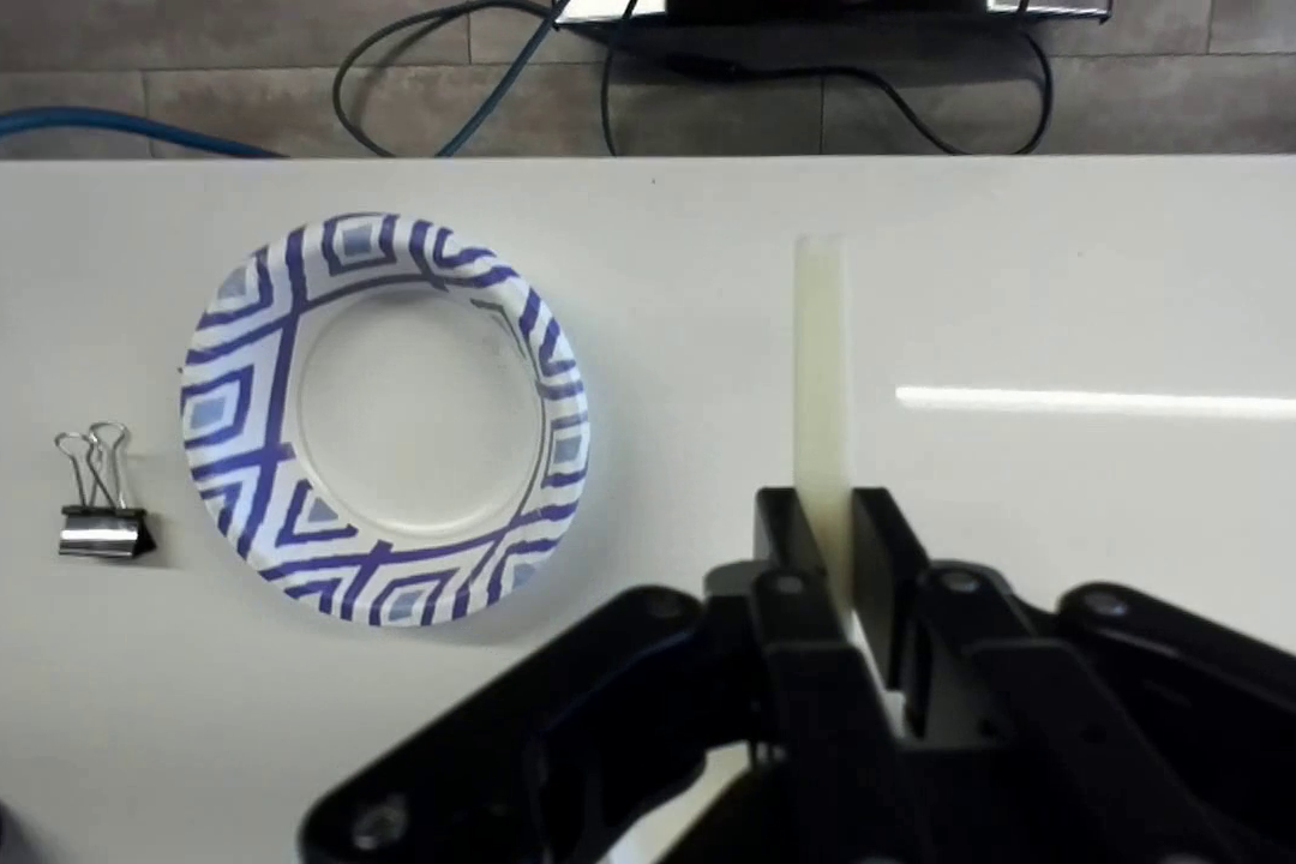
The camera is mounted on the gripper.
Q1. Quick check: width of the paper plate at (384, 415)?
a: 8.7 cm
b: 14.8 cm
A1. b

